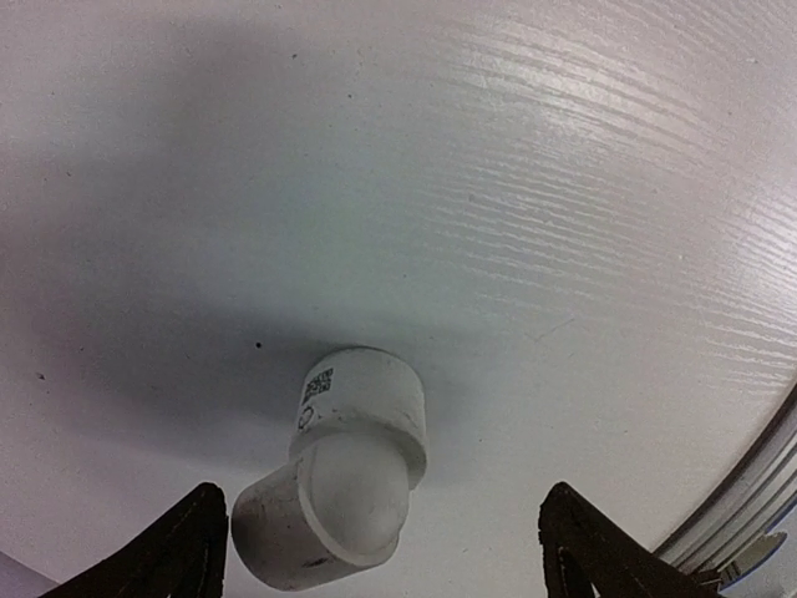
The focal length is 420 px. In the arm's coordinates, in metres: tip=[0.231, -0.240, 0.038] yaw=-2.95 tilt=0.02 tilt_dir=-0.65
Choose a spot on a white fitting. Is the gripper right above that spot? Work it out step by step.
White fitting: at (343, 480)
Spot straight below the gripper: (388, 506)
Error right in the picture ~ -0.010 m
Error up in the picture ~ 0.010 m
Picture right, in the arm's axes = (cos(yaw), sin(yaw)) = (cos(-2.95), sin(-2.95)) = (-0.982, -0.190)
Picture up, in the arm's axes = (-sin(yaw), cos(yaw)) = (0.190, -0.982)
Move = error right * picture right + error up * picture up = -0.010 * (-0.982, -0.190) + 0.010 * (0.190, -0.982) = (0.012, -0.008) m
New position = tip + move = (0.231, -0.240) + (0.012, -0.008) = (0.243, -0.248) m
Length of the move = sqrt(0.012**2 + (-0.008)**2) = 0.014 m
Lined up (within 0.02 m)? 0.014 < 0.02, so yes
